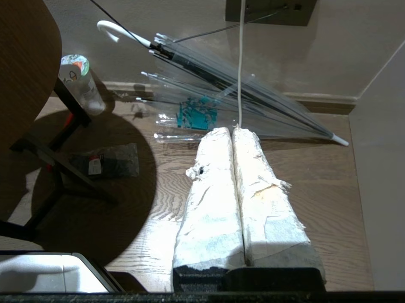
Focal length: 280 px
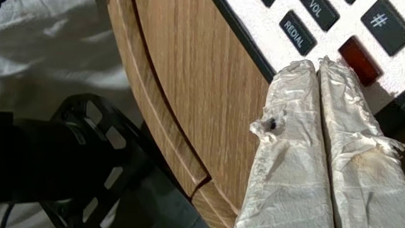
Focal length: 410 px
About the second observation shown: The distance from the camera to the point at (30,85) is 53.0 cm.
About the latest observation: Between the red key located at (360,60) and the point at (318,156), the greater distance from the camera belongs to the red key located at (360,60).
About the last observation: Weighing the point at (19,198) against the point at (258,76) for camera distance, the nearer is the point at (258,76).
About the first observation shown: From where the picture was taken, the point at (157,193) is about 78.6 cm away.
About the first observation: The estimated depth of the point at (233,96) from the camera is 67.5 cm.
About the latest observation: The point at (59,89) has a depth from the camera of 54.3 cm.
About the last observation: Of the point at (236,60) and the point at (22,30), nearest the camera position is the point at (236,60).
